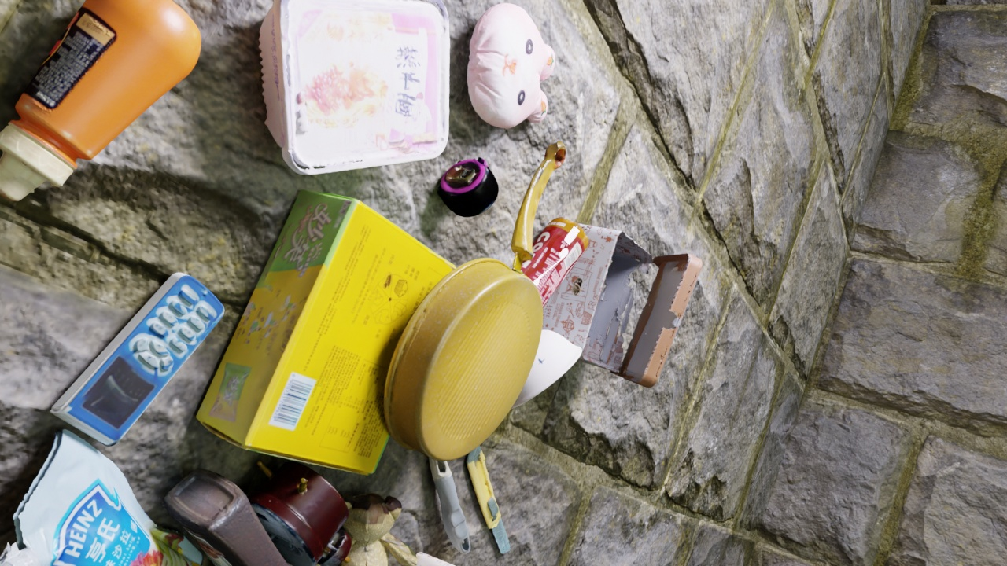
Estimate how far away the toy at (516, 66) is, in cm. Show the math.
Opposite edges: (509, 3), (509, 128)
Physical span across the line of sight ≈ 13.2 cm
Span in pixels = 128 - 3 = 125 px
Focal length ≈ 720 px
Distance = focal length * physical span / span in pixels = 720 * 13.2 / 125 = 76.0 cm
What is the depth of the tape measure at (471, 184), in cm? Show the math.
Opposite edges: (445, 205), (491, 170)
Physical span across the line of sight ≈ 5.8 cm
Span in pixels = sqrt((491 - 445)^2 + (205 - 170)^2) = 58 px
Distance = focal length * physical span / span in pixels = 720 * 5.8 / 58 = 72.0 cm
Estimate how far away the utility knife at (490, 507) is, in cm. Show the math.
Opposite edges: (472, 450), (502, 554)
Physical span across the line of sight ≈ 14.0 cm
Span in pixels = sqrt((502 - 472)^2 + (554 - 450)^2) = 108 px
Distance = focal length * physical span / span in pixels = 720 * 14.0 / 108 = 93.3 cm
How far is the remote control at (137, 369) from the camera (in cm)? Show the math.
Opposite edges: (203, 284), (78, 429)
Physical span across the line of sight ≈ 13.5 cm
Span in pixels = sqrt((203 - 78)^2 + (429 - 284)^2) = 191 px
Distance = focal length * physical span / span in pixels = 720 * 13.5 / 191 = 50.9 cm
